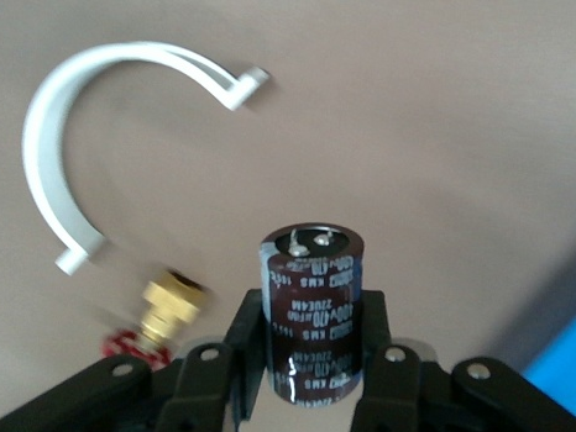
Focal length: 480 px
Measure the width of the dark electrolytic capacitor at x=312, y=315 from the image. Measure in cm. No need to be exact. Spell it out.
Three centimetres.
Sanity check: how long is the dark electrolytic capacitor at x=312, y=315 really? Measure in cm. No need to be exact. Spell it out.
Five centimetres.
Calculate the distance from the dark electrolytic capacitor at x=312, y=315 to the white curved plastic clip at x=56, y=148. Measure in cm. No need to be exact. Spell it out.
Twenty-eight centimetres.
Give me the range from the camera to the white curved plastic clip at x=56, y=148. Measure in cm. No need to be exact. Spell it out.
Thirty-three centimetres.
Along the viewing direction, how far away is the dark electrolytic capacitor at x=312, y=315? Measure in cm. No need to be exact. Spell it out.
Thirteen centimetres.
